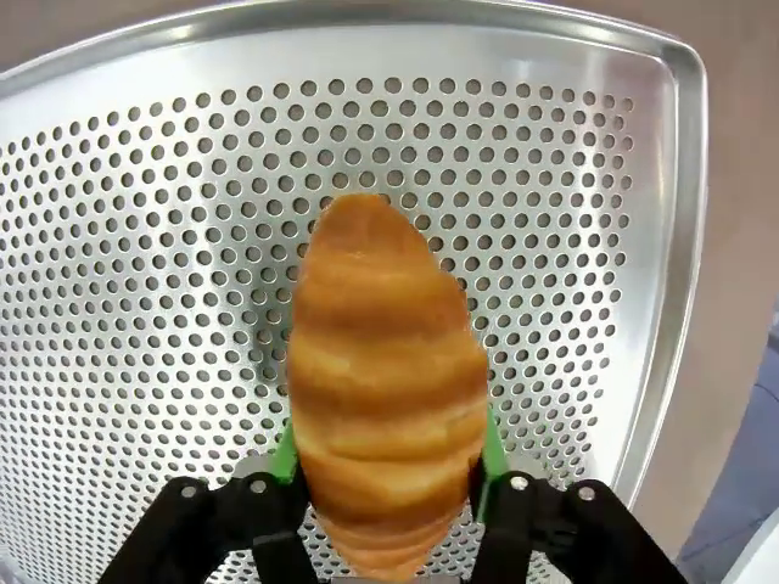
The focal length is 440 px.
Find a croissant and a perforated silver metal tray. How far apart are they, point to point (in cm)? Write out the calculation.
Croissant: pixel (387, 365), depth ~ 10.1 cm
Perforated silver metal tray: pixel (177, 151), depth ~ 12.0 cm
Offset in the image plane ~ 9.0 cm
Depth offset = 12.0 - 10.1 = 1.9 cm
Total distance = sqrt(offset in the image plane**2 + depth offset**2) = sqrt(9.0**2 + 1.9**2) = 9.2 cm
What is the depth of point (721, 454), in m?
0.193
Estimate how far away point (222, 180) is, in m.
0.124
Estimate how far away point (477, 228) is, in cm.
13.6
